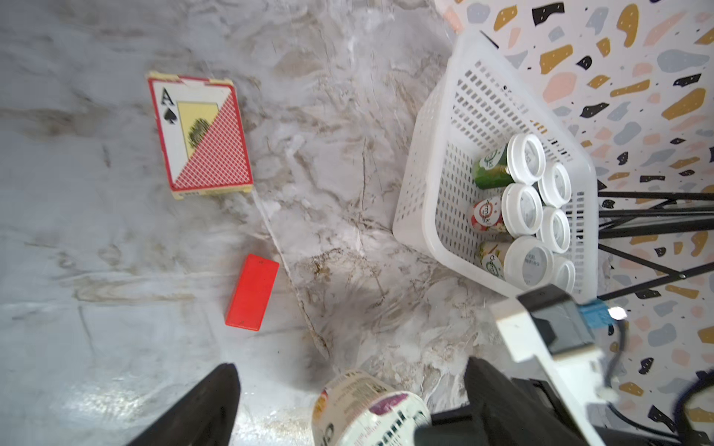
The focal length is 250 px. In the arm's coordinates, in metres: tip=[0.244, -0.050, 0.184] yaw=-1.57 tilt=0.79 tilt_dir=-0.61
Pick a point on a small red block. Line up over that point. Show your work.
Small red block: at (251, 296)
Where the gripper would land: (263, 312)
Error right in the picture ≈ -0.016 m
Error up in the picture ≈ 0.017 m
Picture right, in the arm's axes = (cos(yaw), sin(yaw)) = (cos(-1.57), sin(-1.57)) = (0.001, -1.000)
Picture up, in the arm's axes = (-sin(yaw), cos(yaw)) = (1.000, 0.001)
Move = error right × picture right + error up × picture up = -0.016 × (0.001, -1.000) + 0.017 × (1.000, 0.001) = (0.017, 0.016) m
Goal = tip + move = (0.244, -0.050) + (0.017, 0.016) = (0.261, -0.034) m
Distance to move = √(0.017² + 0.016²) = 0.023 m
Already lined up (within 0.02 m)? 0.023 ≥ 0.02, so no
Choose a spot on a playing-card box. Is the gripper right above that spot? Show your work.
Playing-card box: at (202, 136)
Where the gripper would land: (263, 312)
Error right in the picture ≈ -0.062 m
Error up in the picture ≈ 0.143 m
Picture right, in the arm's axes = (cos(yaw), sin(yaw)) = (cos(-1.57), sin(-1.57)) = (0.001, -1.000)
Picture up, in the arm's axes = (-sin(yaw), cos(yaw)) = (1.000, 0.001)
Move = error right × picture right + error up × picture up = -0.062 × (0.001, -1.000) + 0.143 × (1.000, 0.001) = (0.143, 0.062) m
Goal = tip + move = (0.244, -0.050) + (0.143, 0.062) = (0.387, 0.012) m
Distance to move = √(0.143² + 0.062²) = 0.156 m
Lined up (within 0.02 m)? 0.156 ≥ 0.02, so no
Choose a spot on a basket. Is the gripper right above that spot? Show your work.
Basket: at (482, 106)
Where the gripper would land: (263, 312)
Error right in the picture ≈ 0.250 m
Error up in the picture ≈ 0.240 m
Picture right, in the arm's axes = (cos(yaw), sin(yaw)) = (cos(-1.57), sin(-1.57)) = (0.001, -1.000)
Picture up, in the arm's axes = (-sin(yaw), cos(yaw)) = (1.000, 0.001)
Move = error right × picture right + error up × picture up = 0.250 × (0.001, -1.000) + 0.240 × (1.000, 0.001) = (0.240, -0.250) m
Goal = tip + move = (0.244, -0.050) + (0.240, -0.250) = (0.484, -0.300) m
Distance to move = √(0.240² + (-0.250)²) = 0.347 m
Lined up (within 0.02 m)? 0.347 ≥ 0.02, so no
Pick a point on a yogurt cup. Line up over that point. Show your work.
Yogurt cup: at (514, 163)
Where the gripper would land: (263, 312)
Error right in the picture ≈ 0.299 m
Error up in the picture ≈ 0.172 m
Picture right, in the arm's axes = (cos(yaw), sin(yaw)) = (cos(-1.57), sin(-1.57)) = (0.001, -1.000)
Picture up, in the arm's axes = (-sin(yaw), cos(yaw)) = (1.000, 0.001)
Move = error right × picture right + error up × picture up = 0.299 × (0.001, -1.000) + 0.172 × (1.000, 0.001) = (0.172, -0.299) m
Goal = tip + move = (0.244, -0.050) + (0.172, -0.299) = (0.416, -0.349) m
Distance to move = √(0.172² + (-0.299)²) = 0.345 m
Already lined up (within 0.02 m)? 0.345 ≥ 0.02, so no
